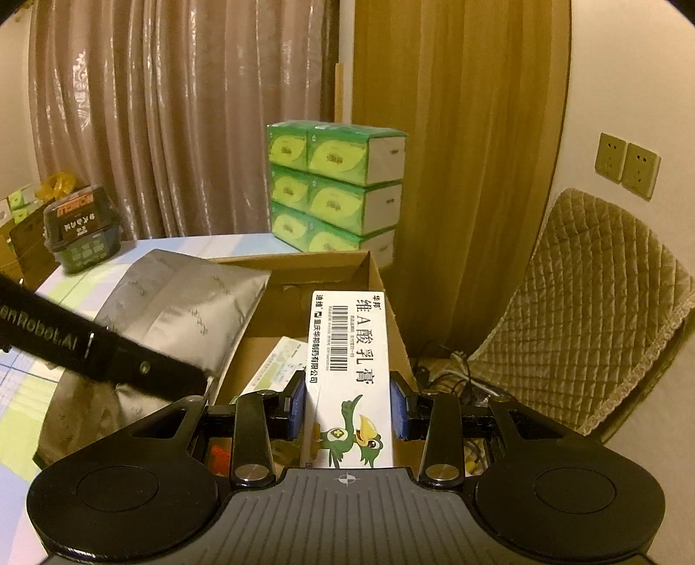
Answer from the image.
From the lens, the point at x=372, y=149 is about 0.43 meters away.
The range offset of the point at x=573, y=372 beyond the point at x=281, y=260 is 0.13 meters.
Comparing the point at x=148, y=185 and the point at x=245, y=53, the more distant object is the point at x=148, y=185.
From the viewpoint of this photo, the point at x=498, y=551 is 0.03 meters away.
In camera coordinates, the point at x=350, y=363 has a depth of 0.14 meters.
